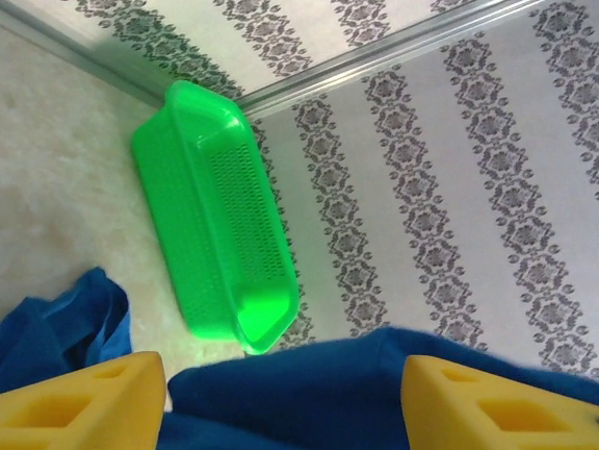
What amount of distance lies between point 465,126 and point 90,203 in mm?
562

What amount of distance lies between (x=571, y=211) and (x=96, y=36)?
703 millimetres

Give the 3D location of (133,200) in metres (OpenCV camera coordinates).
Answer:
(-0.215, -0.032, 0.521)

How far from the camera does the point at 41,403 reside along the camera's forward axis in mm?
69

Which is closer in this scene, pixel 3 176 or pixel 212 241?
pixel 3 176

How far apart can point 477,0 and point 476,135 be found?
0.686 feet

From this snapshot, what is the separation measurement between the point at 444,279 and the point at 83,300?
0.52 m

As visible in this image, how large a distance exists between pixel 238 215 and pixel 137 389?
2.183 ft

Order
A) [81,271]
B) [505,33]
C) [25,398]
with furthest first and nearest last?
[505,33] > [81,271] > [25,398]

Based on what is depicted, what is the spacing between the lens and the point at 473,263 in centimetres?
65.1

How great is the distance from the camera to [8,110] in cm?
37.9

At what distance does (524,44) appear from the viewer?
0.65 metres

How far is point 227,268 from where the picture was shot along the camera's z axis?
0.70 metres

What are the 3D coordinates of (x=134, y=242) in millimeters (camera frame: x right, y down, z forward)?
(-206, 21, 501)

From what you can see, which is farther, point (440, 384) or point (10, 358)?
point (10, 358)

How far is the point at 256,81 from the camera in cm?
72.1

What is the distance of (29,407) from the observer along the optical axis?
67mm

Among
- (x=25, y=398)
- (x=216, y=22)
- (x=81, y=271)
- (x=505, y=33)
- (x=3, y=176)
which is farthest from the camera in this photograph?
(x=505, y=33)

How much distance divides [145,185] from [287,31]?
0.31m

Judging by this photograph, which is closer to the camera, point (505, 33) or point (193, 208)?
point (193, 208)

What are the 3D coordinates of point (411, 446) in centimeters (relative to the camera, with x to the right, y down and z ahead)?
(2.5, 4.9, 9.1)

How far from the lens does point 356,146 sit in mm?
721

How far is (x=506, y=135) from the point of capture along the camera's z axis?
647 mm
